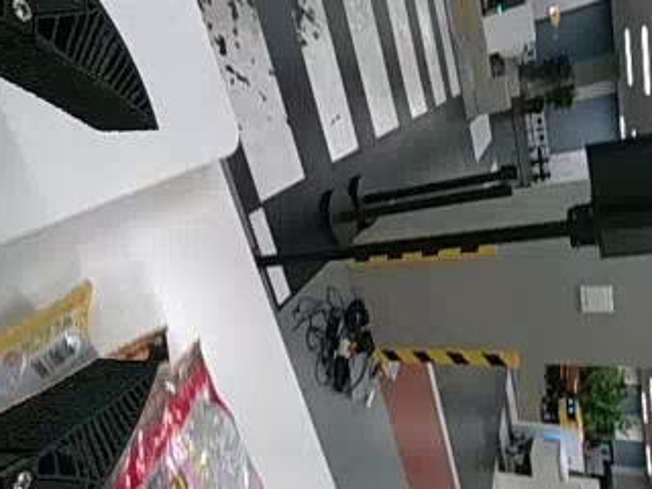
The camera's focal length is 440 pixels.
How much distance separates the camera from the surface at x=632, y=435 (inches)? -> 495.9
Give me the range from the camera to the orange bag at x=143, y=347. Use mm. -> 451
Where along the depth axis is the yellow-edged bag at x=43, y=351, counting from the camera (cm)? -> 33.9
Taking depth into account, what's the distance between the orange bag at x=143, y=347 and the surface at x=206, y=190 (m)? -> 0.215
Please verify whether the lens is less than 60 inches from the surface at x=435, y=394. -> No
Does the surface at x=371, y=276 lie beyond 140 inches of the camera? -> No
